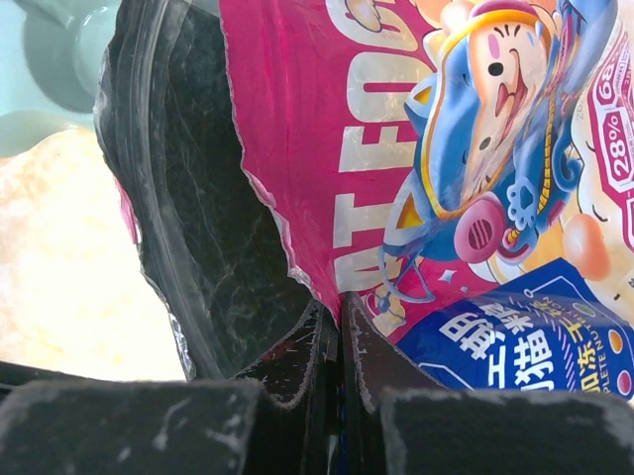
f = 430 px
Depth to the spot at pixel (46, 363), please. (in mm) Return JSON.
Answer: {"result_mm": 510}
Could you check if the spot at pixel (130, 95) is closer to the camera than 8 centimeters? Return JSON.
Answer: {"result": false}
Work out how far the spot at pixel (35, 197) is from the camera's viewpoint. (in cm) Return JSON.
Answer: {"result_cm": 48.4}
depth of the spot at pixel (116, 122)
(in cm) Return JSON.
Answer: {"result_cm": 12.6}
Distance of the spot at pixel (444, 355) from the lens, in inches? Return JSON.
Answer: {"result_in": 6.2}
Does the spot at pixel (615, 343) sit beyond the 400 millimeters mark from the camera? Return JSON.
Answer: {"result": false}
